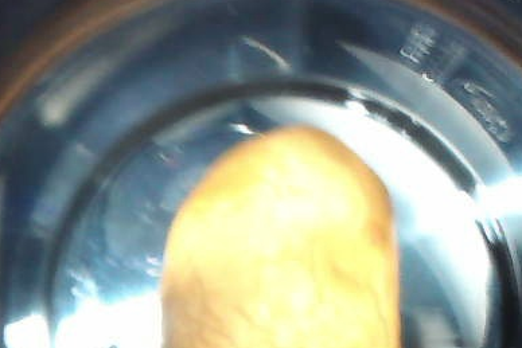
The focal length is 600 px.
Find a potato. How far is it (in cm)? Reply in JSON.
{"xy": [277, 329], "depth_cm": 10.2}
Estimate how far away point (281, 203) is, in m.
0.11
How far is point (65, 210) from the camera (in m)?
0.18
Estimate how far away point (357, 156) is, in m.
0.12
